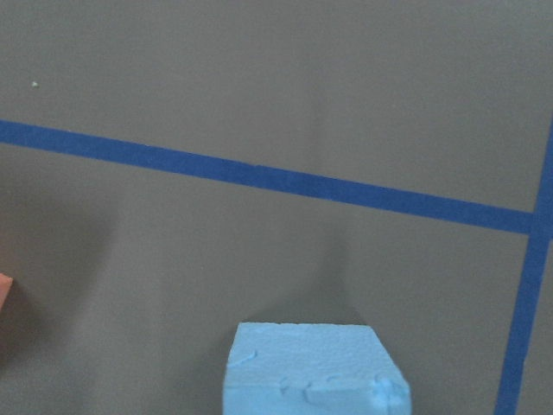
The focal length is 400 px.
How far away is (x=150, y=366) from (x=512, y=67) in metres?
0.21

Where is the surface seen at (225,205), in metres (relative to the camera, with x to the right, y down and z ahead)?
(-0.023, -0.002, 0.176)

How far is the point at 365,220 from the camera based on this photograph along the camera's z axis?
0.18 meters

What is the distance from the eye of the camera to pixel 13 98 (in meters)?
0.17

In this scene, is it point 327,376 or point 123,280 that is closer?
point 327,376

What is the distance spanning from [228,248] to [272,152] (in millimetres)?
46

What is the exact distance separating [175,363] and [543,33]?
21.6 cm

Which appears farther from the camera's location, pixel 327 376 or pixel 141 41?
pixel 141 41

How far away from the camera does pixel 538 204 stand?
0.17m

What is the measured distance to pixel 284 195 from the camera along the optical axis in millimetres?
176

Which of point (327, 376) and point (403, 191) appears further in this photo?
point (403, 191)

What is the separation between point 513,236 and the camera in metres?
0.18

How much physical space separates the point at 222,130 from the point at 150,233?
2.17 inches

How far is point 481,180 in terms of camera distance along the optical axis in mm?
175

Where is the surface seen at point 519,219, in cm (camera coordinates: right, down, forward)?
(10.7, 0.4, 17.6)

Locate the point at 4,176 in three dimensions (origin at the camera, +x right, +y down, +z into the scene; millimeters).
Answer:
(-119, -14, 175)

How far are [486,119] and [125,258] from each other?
16.9cm

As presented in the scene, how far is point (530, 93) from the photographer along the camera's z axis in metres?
0.17

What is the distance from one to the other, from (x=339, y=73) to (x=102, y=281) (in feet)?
0.45

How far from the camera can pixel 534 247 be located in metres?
0.18

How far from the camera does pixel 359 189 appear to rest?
0.17 meters
